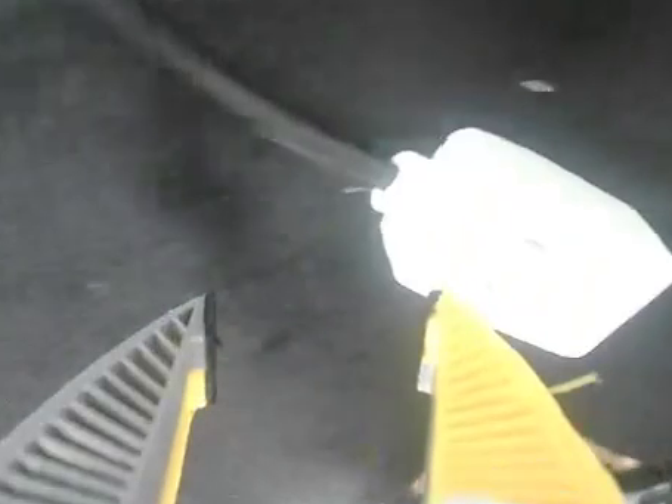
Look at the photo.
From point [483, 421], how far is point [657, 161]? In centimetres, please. 7.8
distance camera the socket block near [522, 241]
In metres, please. 0.145
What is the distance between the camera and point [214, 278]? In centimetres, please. 13.7
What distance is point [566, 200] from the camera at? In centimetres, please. 14.2
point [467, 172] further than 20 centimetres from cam No
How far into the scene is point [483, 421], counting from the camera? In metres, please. 0.096
